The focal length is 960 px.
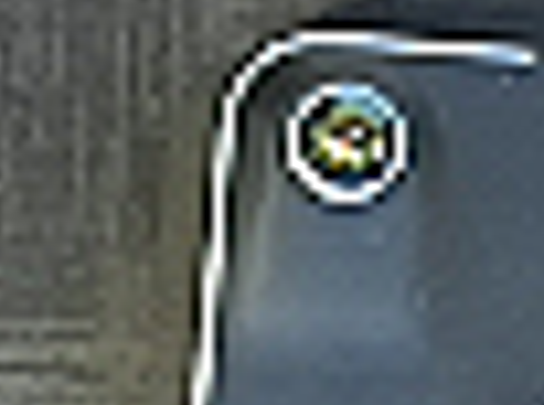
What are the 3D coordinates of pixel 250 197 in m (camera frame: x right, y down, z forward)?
(-0.007, -0.002, 0.430)

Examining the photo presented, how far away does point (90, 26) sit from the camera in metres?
0.713

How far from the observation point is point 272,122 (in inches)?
17.20

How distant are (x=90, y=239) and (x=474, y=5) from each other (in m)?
0.334

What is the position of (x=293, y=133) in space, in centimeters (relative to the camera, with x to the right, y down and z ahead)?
(1.1, -3.1, 43.1)

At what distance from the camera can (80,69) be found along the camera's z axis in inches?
28.00

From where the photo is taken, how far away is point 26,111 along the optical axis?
0.707 metres

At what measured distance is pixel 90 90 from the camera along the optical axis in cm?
71.1

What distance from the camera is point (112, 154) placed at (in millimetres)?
708

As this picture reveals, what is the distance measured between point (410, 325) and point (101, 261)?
0.326 meters

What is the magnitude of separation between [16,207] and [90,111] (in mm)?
81

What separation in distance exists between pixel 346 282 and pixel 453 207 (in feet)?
0.202

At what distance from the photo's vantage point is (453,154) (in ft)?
1.462

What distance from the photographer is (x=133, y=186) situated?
0.708 meters

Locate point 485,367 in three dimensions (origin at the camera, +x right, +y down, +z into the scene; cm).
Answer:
(9.7, 7.5, 42.6)

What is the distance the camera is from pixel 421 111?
448 mm
